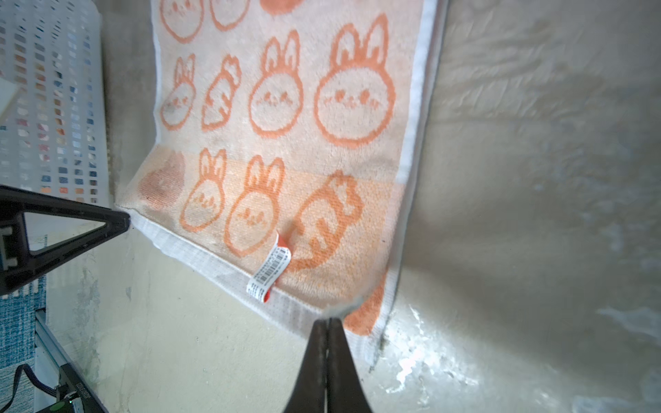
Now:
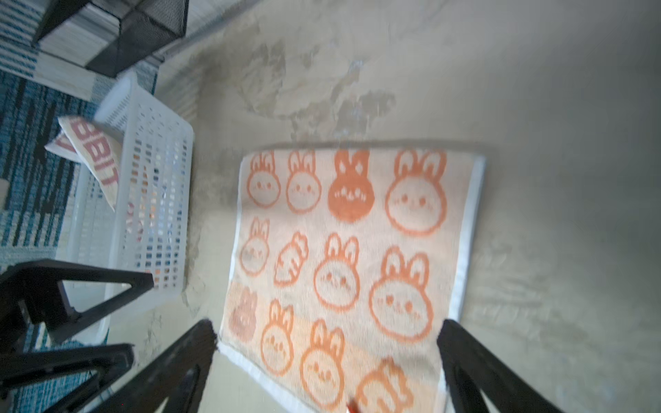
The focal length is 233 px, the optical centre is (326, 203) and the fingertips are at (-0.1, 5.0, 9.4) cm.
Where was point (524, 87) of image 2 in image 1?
out of view
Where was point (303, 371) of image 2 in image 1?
[230, 221]
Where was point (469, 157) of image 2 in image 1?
out of view
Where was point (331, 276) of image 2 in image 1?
[269, 95]
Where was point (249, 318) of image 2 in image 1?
[174, 182]
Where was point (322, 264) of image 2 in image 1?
[259, 84]
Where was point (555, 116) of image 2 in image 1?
out of view
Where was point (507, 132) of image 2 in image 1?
out of view
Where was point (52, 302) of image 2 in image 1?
out of view
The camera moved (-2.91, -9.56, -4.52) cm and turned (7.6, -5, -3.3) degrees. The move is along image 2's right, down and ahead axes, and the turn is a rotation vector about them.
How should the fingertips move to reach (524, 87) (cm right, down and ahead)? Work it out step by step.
Same point in image 1: out of view, so can't triangulate
Depth ≈ 16.0 cm
Right of the camera ≈ 13.6 cm
Down from the camera ≈ -7.5 cm
Offset = (right, down, depth) - fingertips = (13.6, -7.5, 16.0) - (-0.1, 5.0, 9.4) = (13.7, -12.5, 6.6) cm
Between the fingers? no
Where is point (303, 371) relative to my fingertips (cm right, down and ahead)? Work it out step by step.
Same point in image 1: (230, 221)
Lens distortion: small, but non-square pixels can throw off triangulation
Depth ≈ 23.3 cm
Right of the camera ≈ -2.3 cm
Down from the camera ≈ 15.8 cm
Offset = (right, down, depth) - fingertips = (-2.3, 15.8, 23.3) - (-0.1, 5.0, 9.4) = (-2.2, 10.8, 13.9) cm
Between the fingers? no
